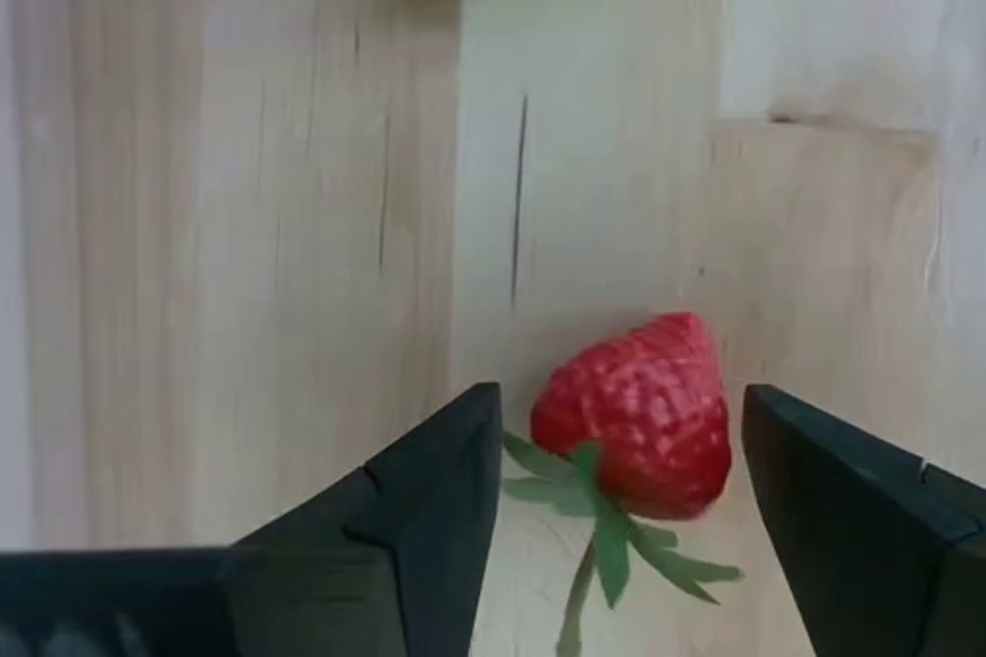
How far back from the lens is the strawberry @ column 638, row 416 (centimeters)? Round it. Just the number.
10
